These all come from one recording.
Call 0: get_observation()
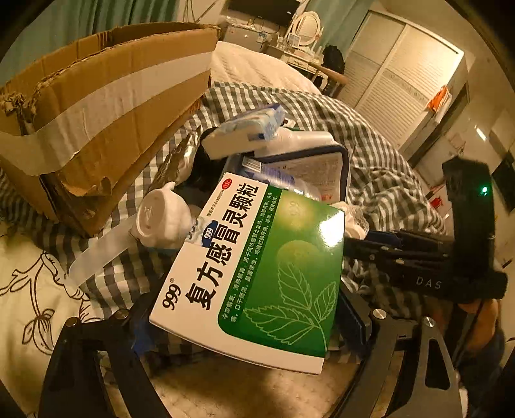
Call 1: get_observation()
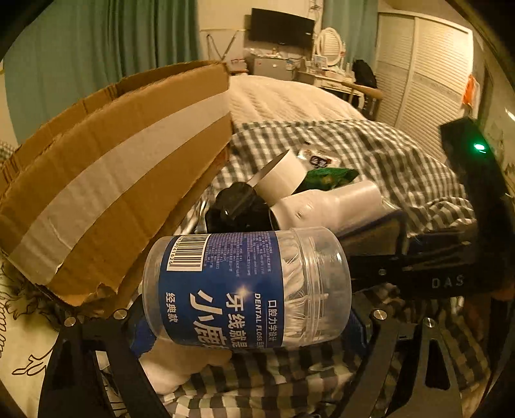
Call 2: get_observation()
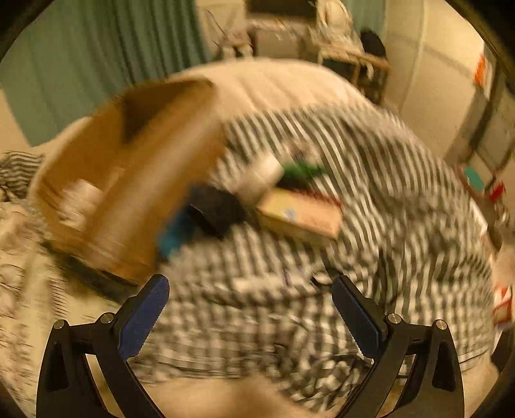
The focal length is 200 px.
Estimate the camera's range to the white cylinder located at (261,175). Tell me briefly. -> Close to 240 mm.
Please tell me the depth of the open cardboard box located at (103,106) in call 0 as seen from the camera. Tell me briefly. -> 82 mm or so.
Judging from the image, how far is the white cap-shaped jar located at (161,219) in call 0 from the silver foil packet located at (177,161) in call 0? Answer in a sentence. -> They're about 68 mm apart.
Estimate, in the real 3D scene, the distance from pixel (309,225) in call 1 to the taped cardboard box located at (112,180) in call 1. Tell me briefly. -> Just about 131 mm.
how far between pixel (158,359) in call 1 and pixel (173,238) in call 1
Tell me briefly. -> Just about 113 mm.
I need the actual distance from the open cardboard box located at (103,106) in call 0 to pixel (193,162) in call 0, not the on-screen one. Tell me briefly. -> Roughly 93 mm.
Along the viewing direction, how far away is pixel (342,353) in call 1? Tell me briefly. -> Approximately 117 mm.
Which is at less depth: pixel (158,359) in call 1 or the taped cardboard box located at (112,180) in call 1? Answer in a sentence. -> The taped cardboard box located at (112,180) in call 1 is the nearer one.
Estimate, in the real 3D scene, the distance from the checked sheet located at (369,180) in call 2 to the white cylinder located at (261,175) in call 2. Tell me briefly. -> Close to 202 mm.
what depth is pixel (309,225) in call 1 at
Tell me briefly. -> Depth: 130 mm.
